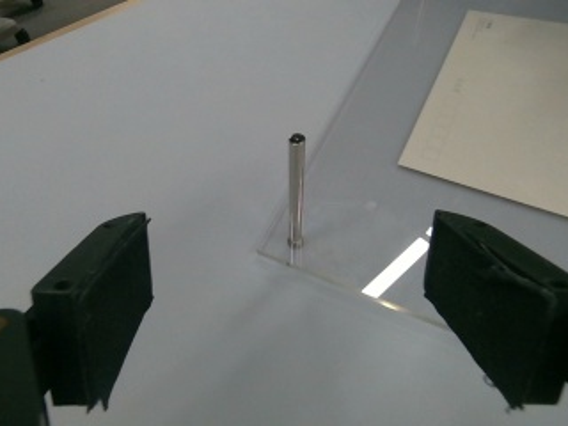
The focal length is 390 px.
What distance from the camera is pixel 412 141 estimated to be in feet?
0.761

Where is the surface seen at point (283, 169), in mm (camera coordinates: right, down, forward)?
(-1, -25, 222)

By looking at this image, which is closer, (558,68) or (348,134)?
(348,134)

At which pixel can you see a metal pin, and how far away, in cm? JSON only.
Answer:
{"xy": [295, 189], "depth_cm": 15.7}

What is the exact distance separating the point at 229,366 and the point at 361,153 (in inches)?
5.44

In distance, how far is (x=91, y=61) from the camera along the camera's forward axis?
11.76 inches

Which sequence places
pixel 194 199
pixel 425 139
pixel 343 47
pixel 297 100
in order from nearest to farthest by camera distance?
pixel 194 199 < pixel 425 139 < pixel 297 100 < pixel 343 47

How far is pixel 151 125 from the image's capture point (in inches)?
9.79

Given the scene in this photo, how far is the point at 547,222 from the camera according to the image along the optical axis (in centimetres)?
19.8

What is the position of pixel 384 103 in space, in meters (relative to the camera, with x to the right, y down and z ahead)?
(0.064, -0.070, 0.254)

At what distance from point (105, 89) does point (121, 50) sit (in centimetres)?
5.3

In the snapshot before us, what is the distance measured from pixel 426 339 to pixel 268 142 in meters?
0.137

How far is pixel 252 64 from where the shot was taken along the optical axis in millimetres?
285

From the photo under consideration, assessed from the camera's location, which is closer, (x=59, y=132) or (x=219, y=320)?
(x=219, y=320)

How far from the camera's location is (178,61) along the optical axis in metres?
0.293

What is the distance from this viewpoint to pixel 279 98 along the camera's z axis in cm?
26.0

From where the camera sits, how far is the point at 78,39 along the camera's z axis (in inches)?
12.57

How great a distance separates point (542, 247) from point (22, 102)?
340mm
